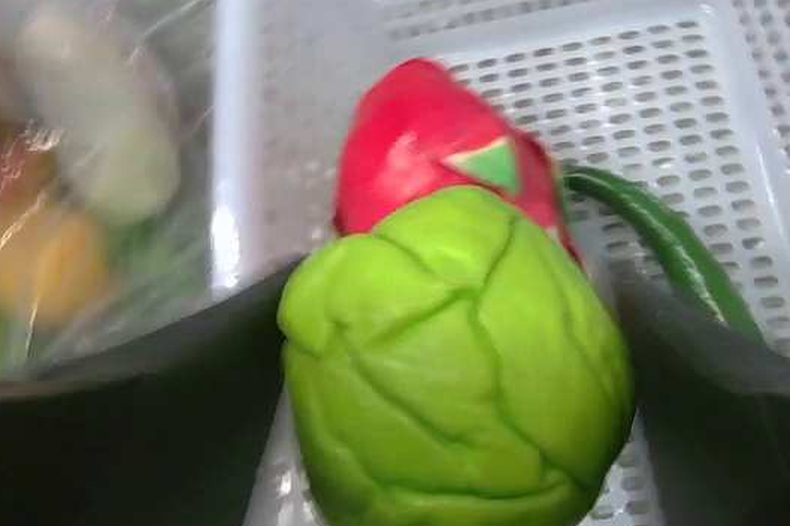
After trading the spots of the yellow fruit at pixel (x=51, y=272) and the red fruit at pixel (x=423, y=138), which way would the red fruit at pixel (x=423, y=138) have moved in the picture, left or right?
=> Left
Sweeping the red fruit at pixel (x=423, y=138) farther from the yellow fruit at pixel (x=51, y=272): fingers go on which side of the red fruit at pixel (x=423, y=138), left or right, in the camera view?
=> Left
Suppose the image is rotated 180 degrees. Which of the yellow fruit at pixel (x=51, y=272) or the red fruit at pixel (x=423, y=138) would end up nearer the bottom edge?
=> The red fruit
